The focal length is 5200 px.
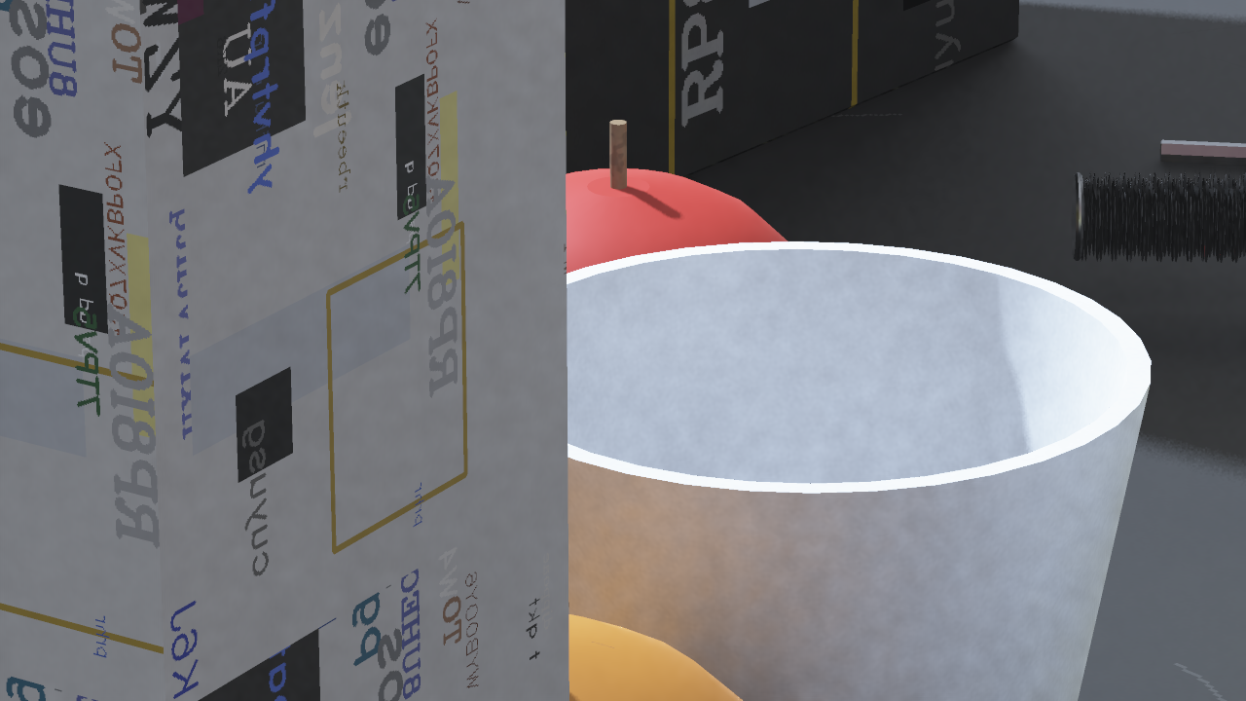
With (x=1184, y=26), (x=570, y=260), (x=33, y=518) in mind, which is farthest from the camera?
(x=1184, y=26)

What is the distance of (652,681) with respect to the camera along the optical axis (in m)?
0.598

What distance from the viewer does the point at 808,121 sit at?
0.992 m

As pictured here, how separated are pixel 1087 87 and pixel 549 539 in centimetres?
52.4

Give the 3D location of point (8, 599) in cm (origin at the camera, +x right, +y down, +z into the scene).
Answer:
(-5.5, 2.2, 46.1)

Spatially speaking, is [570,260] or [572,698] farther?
[570,260]

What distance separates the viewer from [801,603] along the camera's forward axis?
635mm

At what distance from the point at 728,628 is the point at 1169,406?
0.234m

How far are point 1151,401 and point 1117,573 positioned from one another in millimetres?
72

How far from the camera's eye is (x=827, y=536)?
0.630 meters

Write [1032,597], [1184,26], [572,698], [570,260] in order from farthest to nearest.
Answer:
[1184,26] → [570,260] → [1032,597] → [572,698]

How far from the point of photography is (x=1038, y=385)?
2.275 feet

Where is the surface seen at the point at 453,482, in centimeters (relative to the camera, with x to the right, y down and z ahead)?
(-1.6, 1.2, 48.9)

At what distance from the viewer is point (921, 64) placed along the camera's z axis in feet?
3.341

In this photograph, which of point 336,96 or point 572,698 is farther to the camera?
point 572,698

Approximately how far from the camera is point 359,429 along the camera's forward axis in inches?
18.63

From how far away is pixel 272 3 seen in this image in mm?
448

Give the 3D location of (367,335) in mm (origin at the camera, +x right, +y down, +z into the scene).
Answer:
(-23, -1, 471)

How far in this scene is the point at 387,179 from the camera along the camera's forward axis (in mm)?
469

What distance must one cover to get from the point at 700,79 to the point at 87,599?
0.514 meters

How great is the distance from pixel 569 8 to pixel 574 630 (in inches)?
13.09

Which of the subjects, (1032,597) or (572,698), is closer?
(572,698)

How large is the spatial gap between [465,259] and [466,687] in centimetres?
4.3
